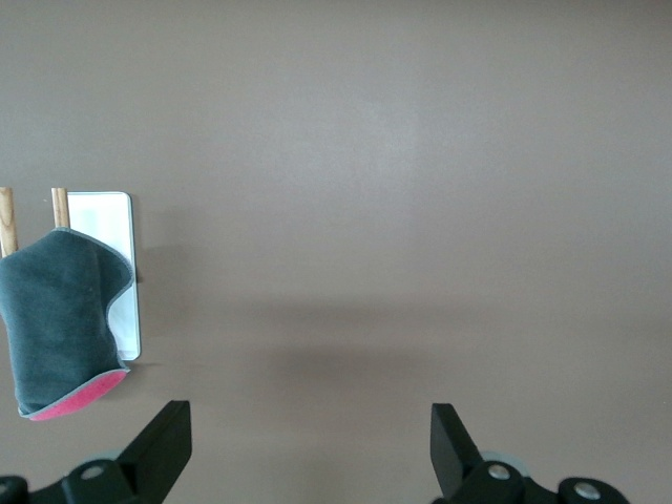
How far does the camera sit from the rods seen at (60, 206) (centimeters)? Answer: Around 46.9 centimeters.
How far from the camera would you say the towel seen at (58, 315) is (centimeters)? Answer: Approximately 47.2 centimeters.
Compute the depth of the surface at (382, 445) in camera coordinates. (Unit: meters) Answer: It's about 0.594 meters away.
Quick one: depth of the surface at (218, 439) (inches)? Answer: The surface at (218, 439) sits about 23.8 inches away.
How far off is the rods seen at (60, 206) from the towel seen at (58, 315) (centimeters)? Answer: Straight line: 12.7 centimeters.
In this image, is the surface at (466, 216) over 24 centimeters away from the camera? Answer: Yes.
